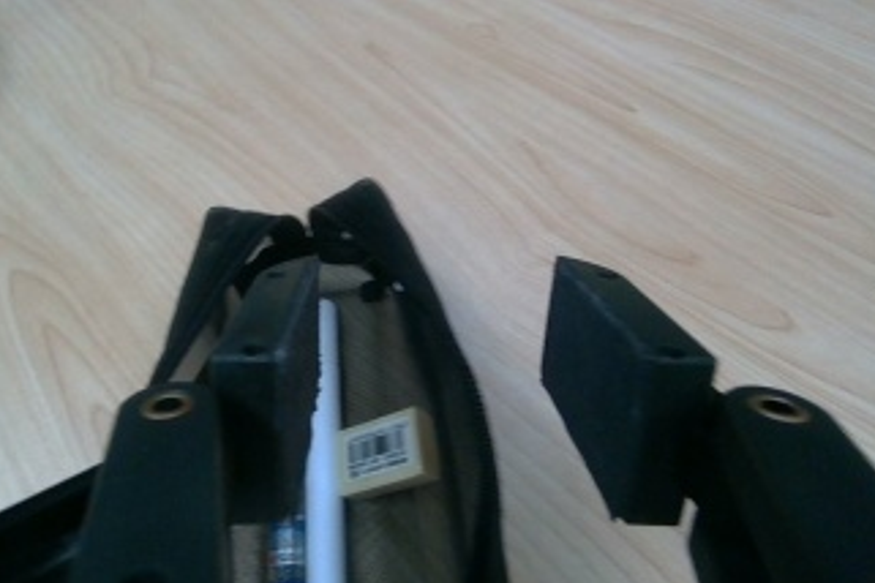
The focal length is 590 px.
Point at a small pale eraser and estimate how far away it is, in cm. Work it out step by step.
Position in the image: (391, 464)
Endpoints: (340, 465), (435, 441)
Span in the image = √((435 - 340)² + (465 - 441)²) = 98 px
Real span ≈ 3.3 cm
Depth = focal length × real span / span in the image = 590 × 3.3 / 98 = 19.9 cm
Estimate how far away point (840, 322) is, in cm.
22.7
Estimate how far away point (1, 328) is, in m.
0.255
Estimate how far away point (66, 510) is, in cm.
6.5
